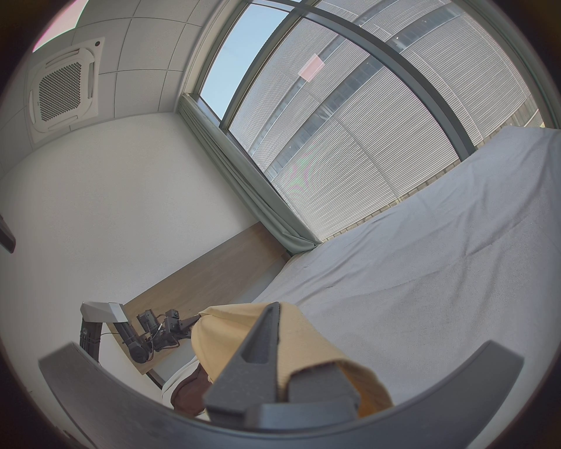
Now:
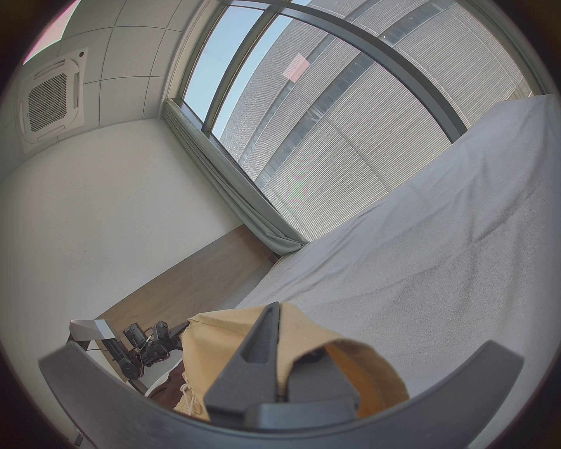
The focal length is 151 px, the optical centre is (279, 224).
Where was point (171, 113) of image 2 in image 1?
[188, 108]
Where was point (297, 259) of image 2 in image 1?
[312, 258]
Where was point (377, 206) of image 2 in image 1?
[389, 214]
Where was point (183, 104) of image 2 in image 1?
[199, 99]
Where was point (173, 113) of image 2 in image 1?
[190, 108]
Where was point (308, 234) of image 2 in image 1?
[317, 233]
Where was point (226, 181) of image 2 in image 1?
[244, 180]
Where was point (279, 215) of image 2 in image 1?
[295, 215]
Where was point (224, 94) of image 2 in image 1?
[243, 93]
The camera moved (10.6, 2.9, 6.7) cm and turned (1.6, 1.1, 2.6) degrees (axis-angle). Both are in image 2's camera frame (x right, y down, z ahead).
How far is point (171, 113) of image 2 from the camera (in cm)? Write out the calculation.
Match in image 1: (188, 108)
Lens distortion: too large to triangulate
Depth ≈ 136.3 cm
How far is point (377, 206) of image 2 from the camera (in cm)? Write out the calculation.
Match in image 1: (389, 214)
Lens distortion: too large to triangulate
Depth ≈ 69.5 cm
